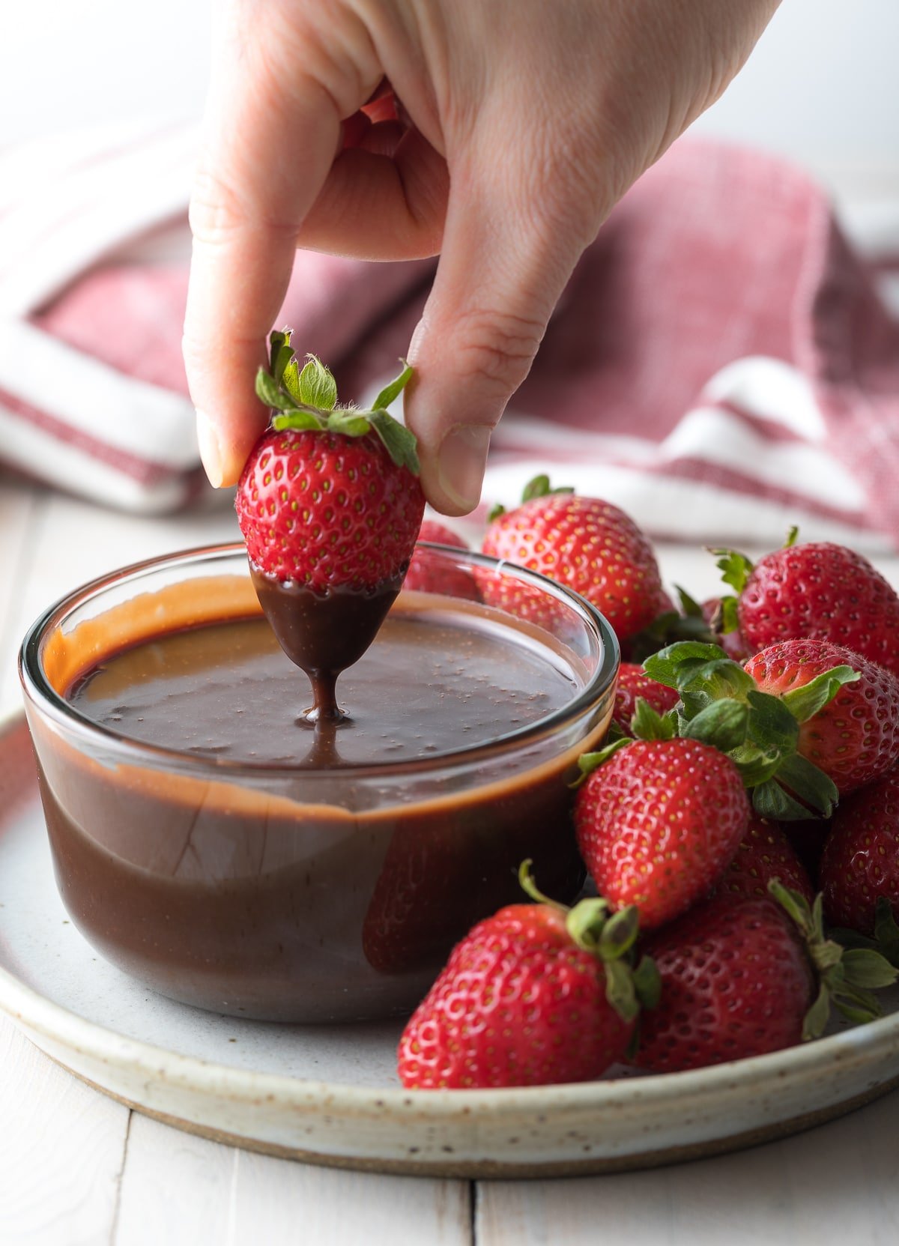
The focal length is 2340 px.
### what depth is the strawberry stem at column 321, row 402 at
around 47.4 cm

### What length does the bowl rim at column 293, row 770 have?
around 11.7 cm

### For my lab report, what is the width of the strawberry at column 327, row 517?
around 3.6 cm

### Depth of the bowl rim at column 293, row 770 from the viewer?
around 43.0 cm

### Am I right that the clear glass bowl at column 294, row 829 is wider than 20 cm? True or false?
false

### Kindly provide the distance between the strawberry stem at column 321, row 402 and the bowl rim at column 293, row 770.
around 8.4 cm

